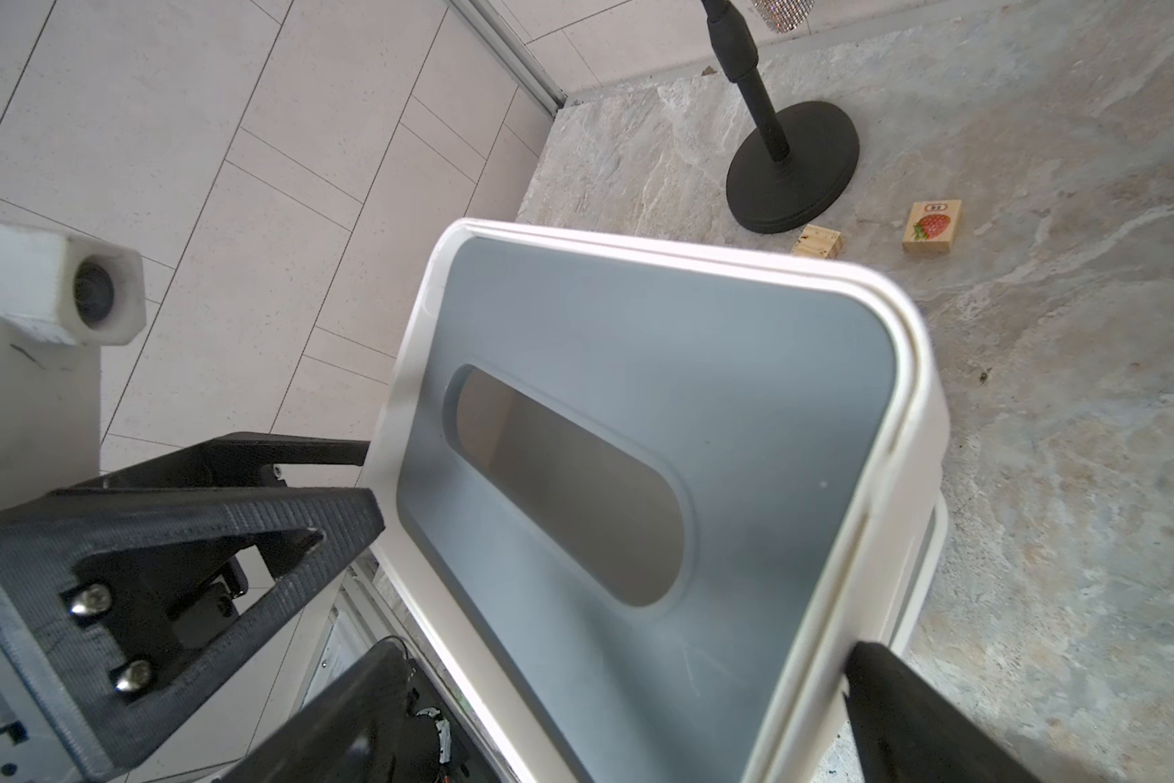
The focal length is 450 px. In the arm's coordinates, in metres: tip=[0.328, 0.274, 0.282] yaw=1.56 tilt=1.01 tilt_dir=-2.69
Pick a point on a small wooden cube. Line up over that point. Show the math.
Small wooden cube: at (936, 217)
Going straight down, the gripper lands at: (682, 654)
Offset right in the picture ≈ 0.095 m
Offset up in the picture ≈ 0.249 m
Picture right, in the arm's axes = (cos(yaw), sin(yaw)) = (cos(1.56), sin(1.56)) = (0.011, 1.000)
Picture up, in the arm's axes = (-sin(yaw), cos(yaw)) = (-1.000, 0.011)
Move = offset right × picture right + offset up × picture up = 0.095 × (0.011, 1.000) + 0.249 × (-1.000, 0.011) = (-0.248, 0.098) m
Goal = tip + move = (0.328, 0.274) + (-0.248, 0.098) = (0.080, 0.372) m
Distance to move = √((-0.248)² + 0.098²) = 0.267 m
Lined up to begin with (within 0.02 m)? 0.267 ≥ 0.02, so no
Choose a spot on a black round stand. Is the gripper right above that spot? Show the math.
Black round stand: at (778, 195)
Going straight down, the gripper lands at: (682, 654)
Offset right in the picture ≈ -0.007 m (measured in the arm's xy plane; from this camera angle, the point appears right of the landing spot)
Offset up in the picture ≈ 0.327 m
Picture right, in the arm's axes = (cos(yaw), sin(yaw)) = (cos(1.56), sin(1.56)) = (0.011, 1.000)
Picture up, in the arm's axes = (-sin(yaw), cos(yaw)) = (-1.000, 0.011)
Move = offset right × picture right + offset up × picture up = -0.007 × (0.011, 1.000) + 0.327 × (-1.000, 0.011) = (-0.327, -0.003) m
Goal = tip + move = (0.328, 0.274) + (-0.327, -0.003) = (0.001, 0.271) m
Distance to move = √((-0.327)² + (-0.003)²) = 0.327 m
Lined up (within 0.02 m)? 0.327 ≥ 0.02, so no
